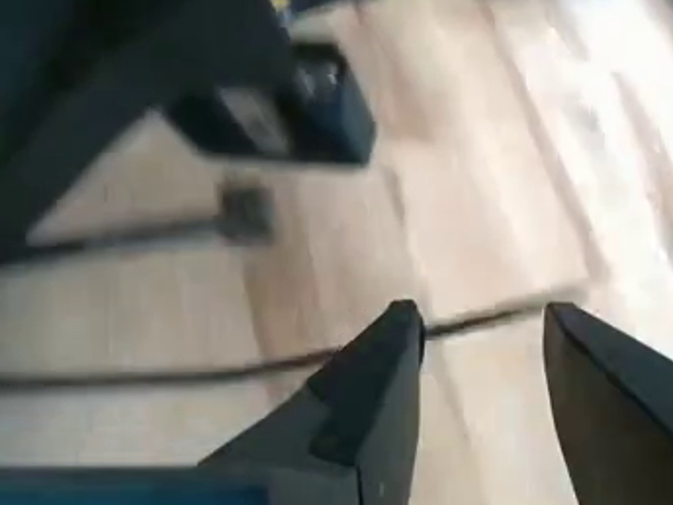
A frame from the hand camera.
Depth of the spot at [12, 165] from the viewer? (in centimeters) Approximately 9.9 centimeters.
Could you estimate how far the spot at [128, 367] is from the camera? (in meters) About 0.170 meters from the camera.
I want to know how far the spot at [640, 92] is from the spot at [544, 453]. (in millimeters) It comes to 229 millimeters.
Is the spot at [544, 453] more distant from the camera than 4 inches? Yes
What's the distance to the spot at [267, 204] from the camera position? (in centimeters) About 20.9 centimeters from the camera.
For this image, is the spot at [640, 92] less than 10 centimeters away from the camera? No
